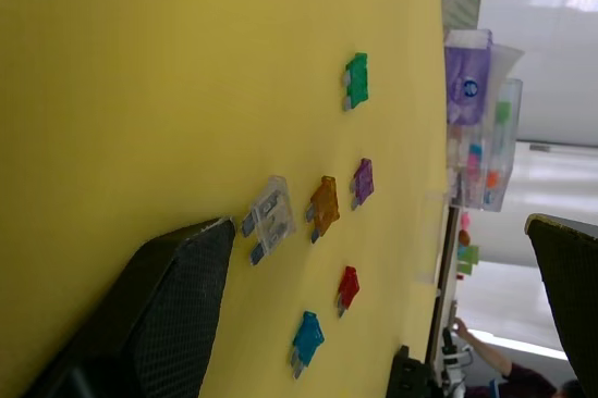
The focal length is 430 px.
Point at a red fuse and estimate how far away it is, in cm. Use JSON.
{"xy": [349, 287], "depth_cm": 18.8}
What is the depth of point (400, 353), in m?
0.370
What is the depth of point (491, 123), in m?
0.713
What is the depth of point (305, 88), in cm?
12.2
